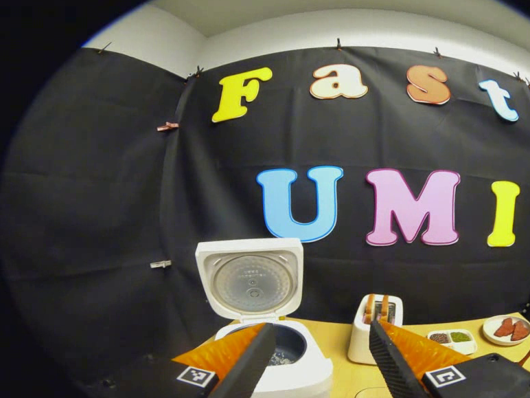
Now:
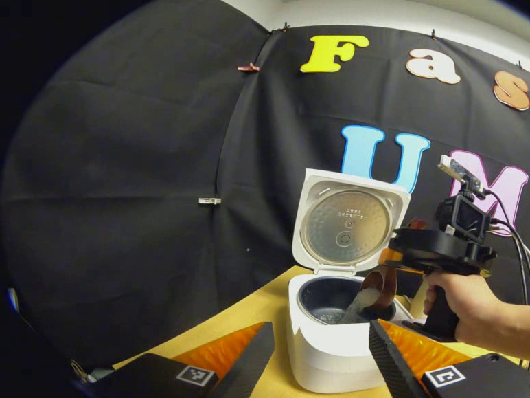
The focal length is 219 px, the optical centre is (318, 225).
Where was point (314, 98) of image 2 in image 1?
[227, 149]
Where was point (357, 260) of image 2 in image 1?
[276, 307]
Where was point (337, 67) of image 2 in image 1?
[244, 109]
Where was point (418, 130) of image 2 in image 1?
[329, 159]
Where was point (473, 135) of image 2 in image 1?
[388, 149]
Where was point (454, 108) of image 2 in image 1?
[364, 125]
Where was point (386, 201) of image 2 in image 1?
[279, 258]
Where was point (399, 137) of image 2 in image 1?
[311, 172]
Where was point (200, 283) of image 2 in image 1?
[173, 336]
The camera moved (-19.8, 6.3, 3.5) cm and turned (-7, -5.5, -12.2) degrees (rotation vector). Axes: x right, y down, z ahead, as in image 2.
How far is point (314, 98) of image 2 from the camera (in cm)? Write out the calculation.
In image 1: (227, 149)
Lens distortion: too large to triangulate
Depth: about 78.0 cm
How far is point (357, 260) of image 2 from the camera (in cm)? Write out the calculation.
In image 1: (276, 307)
Lens distortion: too large to triangulate
Depth: about 54.1 cm
